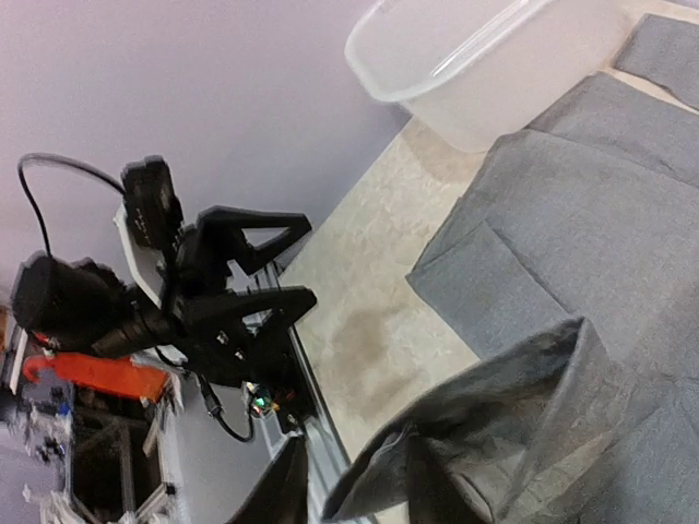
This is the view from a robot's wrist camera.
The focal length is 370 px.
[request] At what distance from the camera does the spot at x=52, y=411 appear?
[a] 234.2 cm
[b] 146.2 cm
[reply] a
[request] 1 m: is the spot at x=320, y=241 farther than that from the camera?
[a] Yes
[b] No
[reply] b
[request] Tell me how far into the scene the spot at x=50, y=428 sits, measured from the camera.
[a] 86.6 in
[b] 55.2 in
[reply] a
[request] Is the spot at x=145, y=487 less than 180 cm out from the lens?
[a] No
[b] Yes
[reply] a
